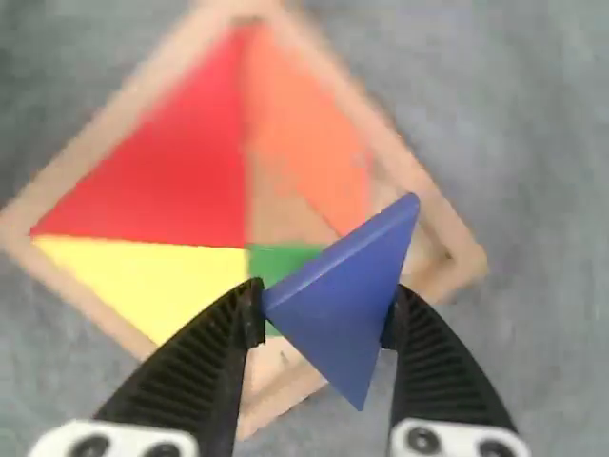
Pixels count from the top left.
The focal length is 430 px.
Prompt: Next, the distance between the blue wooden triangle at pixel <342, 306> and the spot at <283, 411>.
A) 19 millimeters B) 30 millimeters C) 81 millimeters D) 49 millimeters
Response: C) 81 millimeters

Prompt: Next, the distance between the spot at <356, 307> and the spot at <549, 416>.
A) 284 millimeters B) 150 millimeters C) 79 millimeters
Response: B) 150 millimeters

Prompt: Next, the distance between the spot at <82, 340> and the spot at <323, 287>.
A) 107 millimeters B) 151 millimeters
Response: A) 107 millimeters

